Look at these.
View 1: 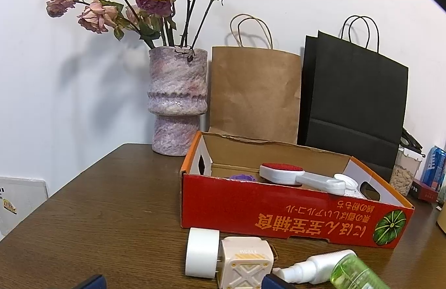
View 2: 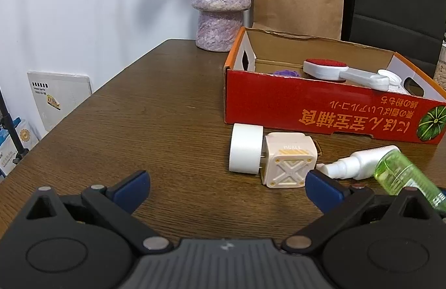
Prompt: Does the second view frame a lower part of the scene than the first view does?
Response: yes

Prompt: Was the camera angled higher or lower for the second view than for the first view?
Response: lower

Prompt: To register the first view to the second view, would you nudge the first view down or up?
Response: up

